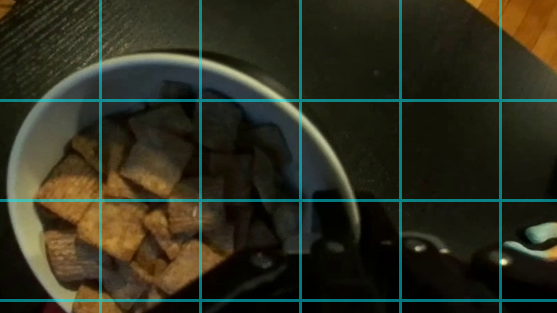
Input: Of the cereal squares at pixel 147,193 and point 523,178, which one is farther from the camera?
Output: Point 523,178
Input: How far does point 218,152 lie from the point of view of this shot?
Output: About 18.4 centimetres
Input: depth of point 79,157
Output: About 18.3 centimetres
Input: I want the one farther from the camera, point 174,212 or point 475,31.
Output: Point 475,31
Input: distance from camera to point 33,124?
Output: About 16.2 centimetres
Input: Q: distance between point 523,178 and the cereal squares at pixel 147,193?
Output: About 30.3 centimetres
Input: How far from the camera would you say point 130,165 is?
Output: About 17.8 centimetres
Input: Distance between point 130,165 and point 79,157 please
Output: About 2.1 centimetres
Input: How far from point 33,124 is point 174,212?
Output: About 5.5 centimetres
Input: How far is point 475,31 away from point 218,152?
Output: About 31.0 centimetres
